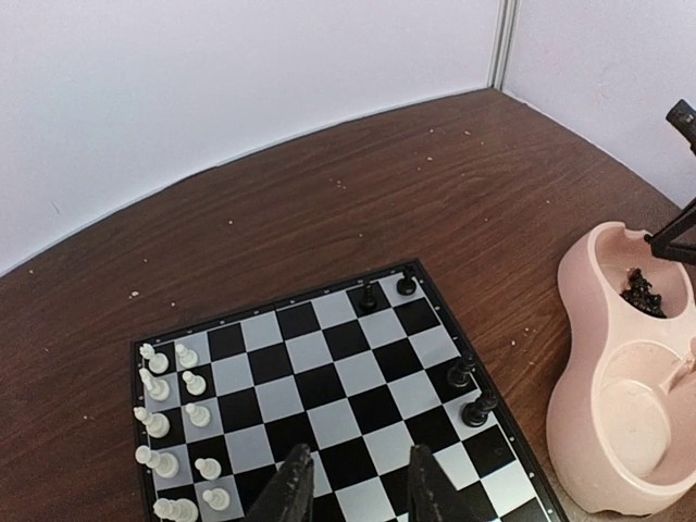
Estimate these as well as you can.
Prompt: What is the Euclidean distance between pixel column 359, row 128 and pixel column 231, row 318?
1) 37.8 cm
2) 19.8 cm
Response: 1) 37.8 cm

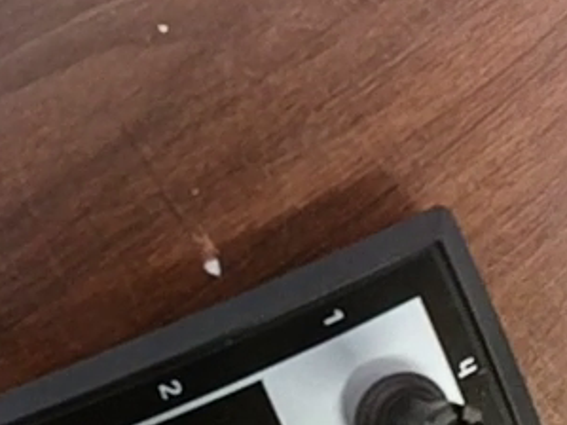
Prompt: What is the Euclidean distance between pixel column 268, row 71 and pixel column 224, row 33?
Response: 1.3 cm

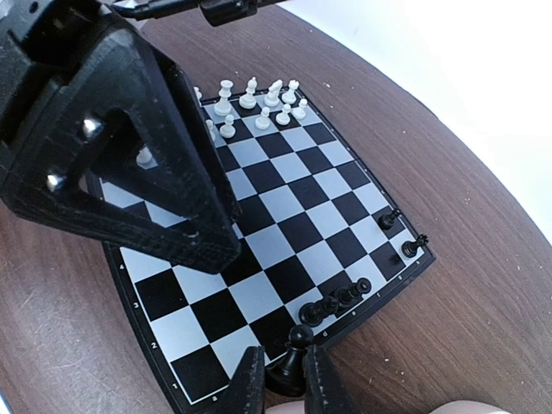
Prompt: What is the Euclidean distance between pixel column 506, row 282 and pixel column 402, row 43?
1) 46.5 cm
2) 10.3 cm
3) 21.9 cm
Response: 1) 46.5 cm

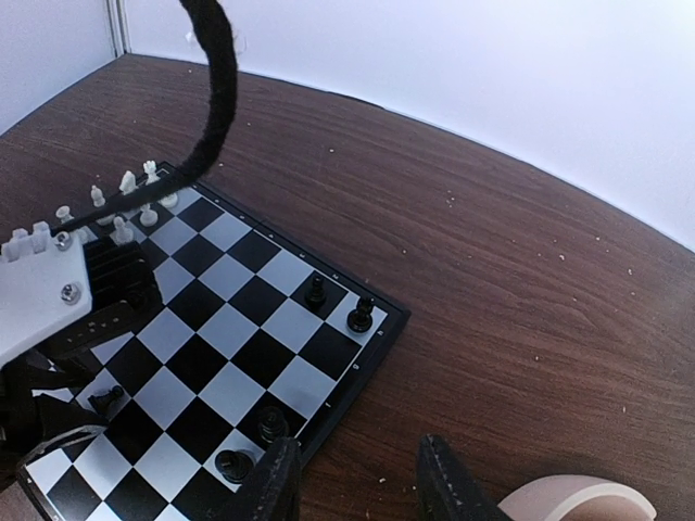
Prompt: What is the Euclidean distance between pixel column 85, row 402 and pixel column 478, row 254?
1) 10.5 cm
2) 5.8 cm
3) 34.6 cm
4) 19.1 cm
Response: 3) 34.6 cm

